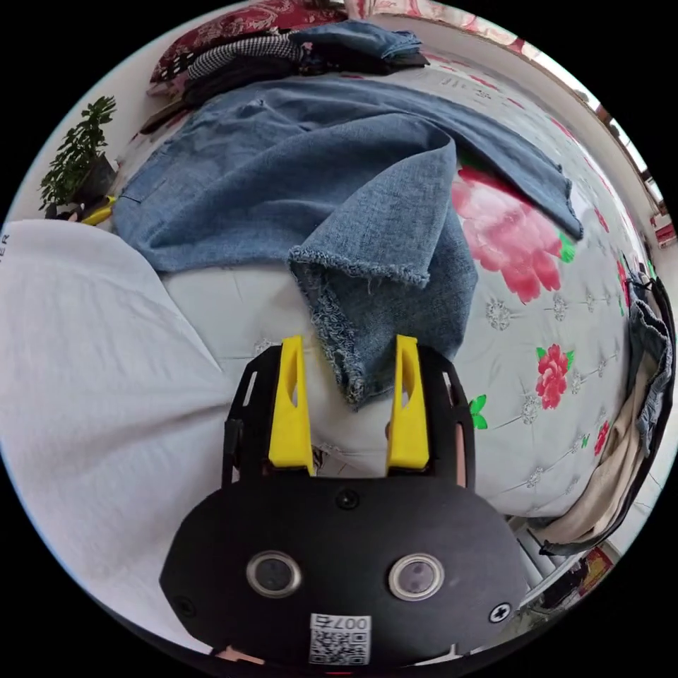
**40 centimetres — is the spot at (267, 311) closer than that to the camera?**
Yes

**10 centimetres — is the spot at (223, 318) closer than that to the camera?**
No

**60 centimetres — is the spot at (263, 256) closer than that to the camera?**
Yes

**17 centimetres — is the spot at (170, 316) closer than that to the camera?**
No

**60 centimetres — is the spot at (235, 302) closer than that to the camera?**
Yes

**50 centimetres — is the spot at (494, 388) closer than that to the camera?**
Yes

